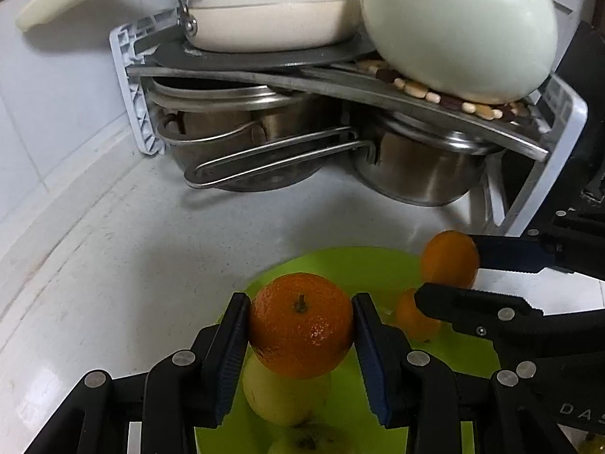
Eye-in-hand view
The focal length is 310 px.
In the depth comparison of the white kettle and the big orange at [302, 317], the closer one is the big orange.
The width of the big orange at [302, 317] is 36 millimeters.
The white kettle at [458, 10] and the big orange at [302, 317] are 178 millimeters apart.
